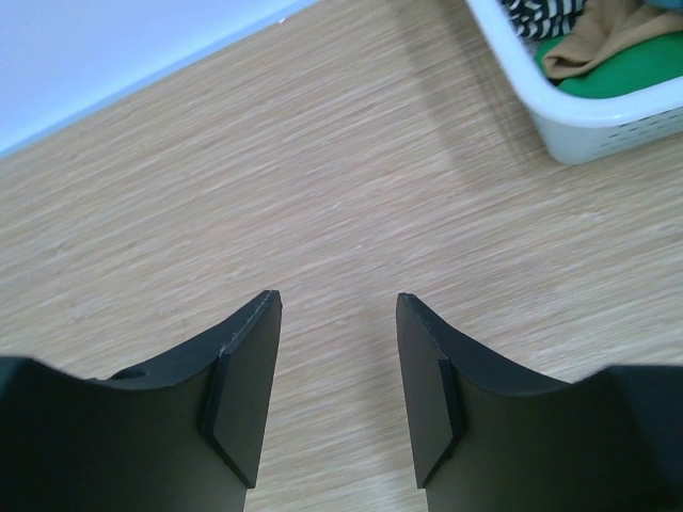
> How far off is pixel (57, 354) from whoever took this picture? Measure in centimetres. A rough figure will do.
approx. 35 centimeters
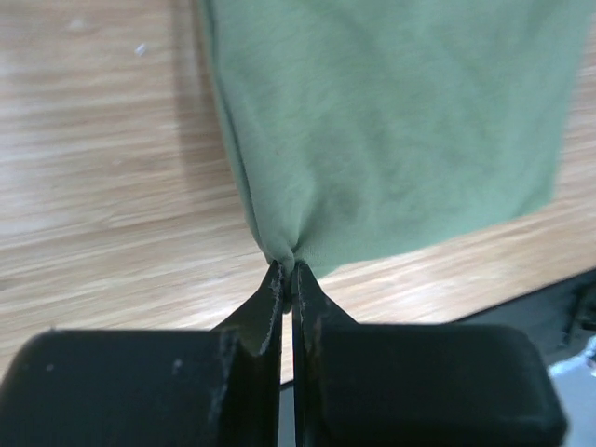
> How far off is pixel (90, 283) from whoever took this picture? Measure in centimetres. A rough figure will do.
approx. 16 centimeters
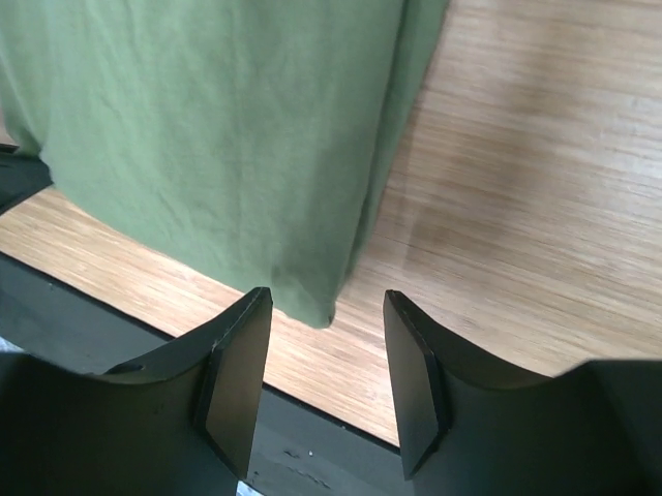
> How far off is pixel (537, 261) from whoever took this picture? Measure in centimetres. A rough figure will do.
approx. 14 centimeters
